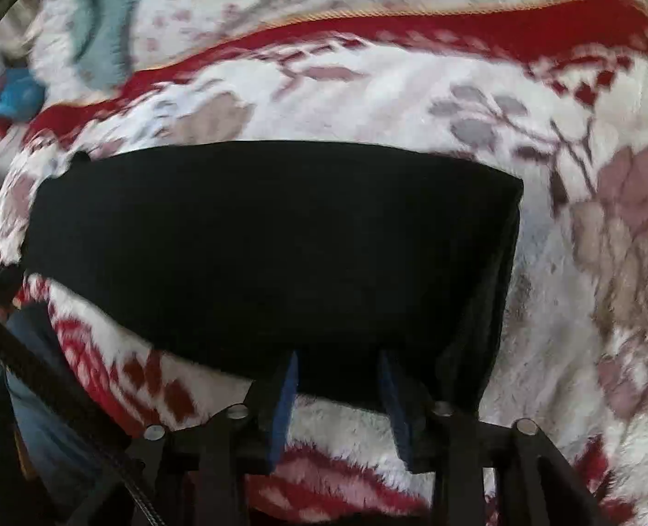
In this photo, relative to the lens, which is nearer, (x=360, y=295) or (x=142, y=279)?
(x=360, y=295)

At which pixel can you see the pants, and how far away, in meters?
(277, 254), 0.137 meters

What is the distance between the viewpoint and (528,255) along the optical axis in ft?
0.379

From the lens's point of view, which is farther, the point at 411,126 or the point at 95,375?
the point at 95,375

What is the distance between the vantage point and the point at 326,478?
0.112m

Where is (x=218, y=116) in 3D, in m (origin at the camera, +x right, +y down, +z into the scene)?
(-0.086, -0.121, 0.199)

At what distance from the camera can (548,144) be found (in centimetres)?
13.1

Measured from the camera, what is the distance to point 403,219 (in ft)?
0.401

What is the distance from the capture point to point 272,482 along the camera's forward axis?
123 millimetres

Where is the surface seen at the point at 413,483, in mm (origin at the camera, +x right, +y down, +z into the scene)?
(40, 99, 96)

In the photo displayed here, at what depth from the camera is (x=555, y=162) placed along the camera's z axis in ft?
0.413

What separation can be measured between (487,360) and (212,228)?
15.5 cm

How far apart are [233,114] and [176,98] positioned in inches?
5.30

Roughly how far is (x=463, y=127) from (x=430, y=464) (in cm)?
16.8

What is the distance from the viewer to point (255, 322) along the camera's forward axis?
13.4 centimetres

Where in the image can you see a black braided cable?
(54,383)

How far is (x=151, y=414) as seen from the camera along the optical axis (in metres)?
0.150

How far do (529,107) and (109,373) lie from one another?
38.7cm

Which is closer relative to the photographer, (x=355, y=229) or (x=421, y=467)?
(x=421, y=467)
